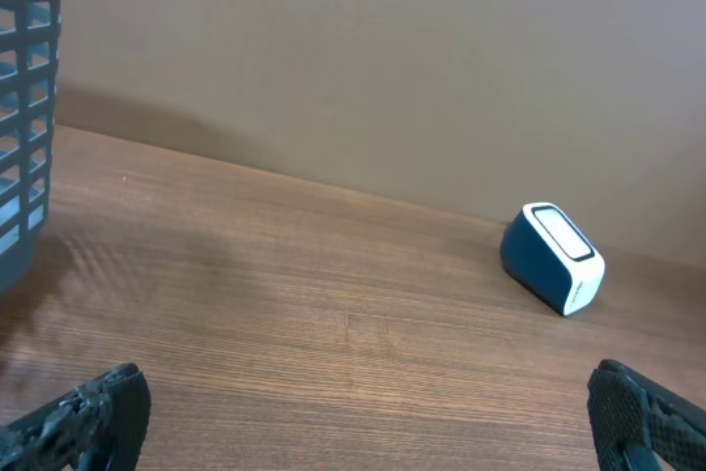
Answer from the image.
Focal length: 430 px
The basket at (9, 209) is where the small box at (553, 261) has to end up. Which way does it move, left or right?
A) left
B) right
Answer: A
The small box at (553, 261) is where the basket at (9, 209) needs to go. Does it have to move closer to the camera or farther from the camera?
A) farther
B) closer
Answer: A
